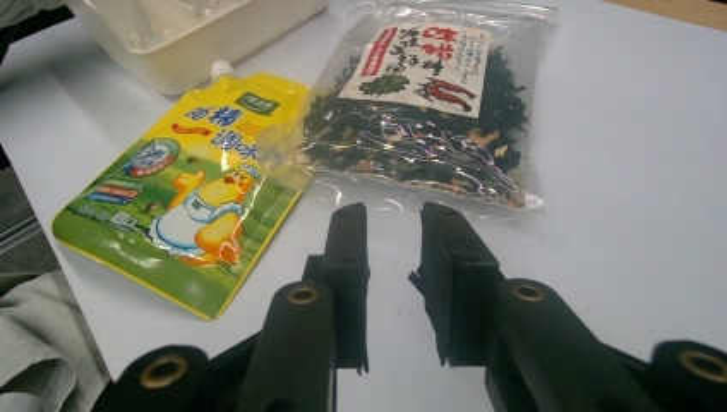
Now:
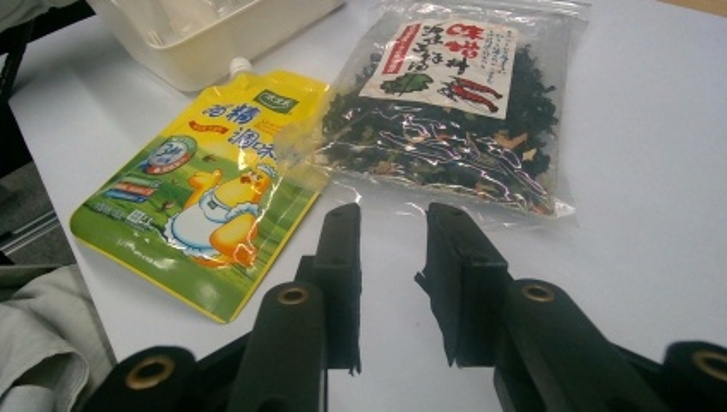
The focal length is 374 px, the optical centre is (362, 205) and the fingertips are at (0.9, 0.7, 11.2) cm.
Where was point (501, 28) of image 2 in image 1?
[474, 31]
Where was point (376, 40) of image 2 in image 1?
[355, 43]
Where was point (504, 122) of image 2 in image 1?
[478, 121]
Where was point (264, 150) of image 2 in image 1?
[247, 151]
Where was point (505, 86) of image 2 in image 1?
[478, 86]
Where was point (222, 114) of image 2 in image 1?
[204, 116]
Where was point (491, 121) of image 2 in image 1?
[465, 119]
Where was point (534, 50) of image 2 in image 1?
[506, 52]
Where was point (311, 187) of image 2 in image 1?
[293, 186]
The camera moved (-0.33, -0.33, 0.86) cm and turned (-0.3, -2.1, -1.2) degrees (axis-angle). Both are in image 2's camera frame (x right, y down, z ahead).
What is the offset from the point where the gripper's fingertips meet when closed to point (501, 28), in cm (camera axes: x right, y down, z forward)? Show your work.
Match in image 1: (474, 31)
Lens distortion: small
Without the rotation = (474, 31) rotated by (0.3, 2.1, 1.2) degrees = (493, 29)
Shift in x = 493 − 501 = -8 px, too small to triangulate
Depth by eye ≈ 30.6 cm
Right of the camera = (x − centre x) × depth / focal length = (501 − 362) × 30.6 / 374 = 11.4 cm
Down from the camera = (y − centre y) × depth / focal length = (28 − 205) × 30.6 / 374 = -14.5 cm
From the fingertips = (right, down, depth) − fingertips = (11.4, -14.5, 30.6) − (0.9, 0.7, 11.2) = (10.5, -15.2, 19.4) cm
Would closing now pinch that exact spot? no
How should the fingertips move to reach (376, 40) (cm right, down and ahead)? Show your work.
Match in image 1: (355, 43)
Lens distortion: small
Without the rotation = (355, 43) rotated by (0.3, 2.1, 1.2) degrees = (372, 41)
Shift in x = 372 − 376 = -4 px, too small to triangulate
Depth by eye ≈ 32.0 cm
Right of the camera = (x − centre x) × depth / focal length = (376 − 362) × 32.0 / 374 = 1.2 cm
Down from the camera = (y − centre y) × depth / focal length = (40 − 205) × 32.0 / 374 = -14.1 cm
From the fingertips = (right, down, depth) − fingertips = (1.2, -14.1, 32.0) − (0.9, 0.7, 11.2) = (0.3, -14.8, 20.8) cm
Would closing now pinch that exact spot? no
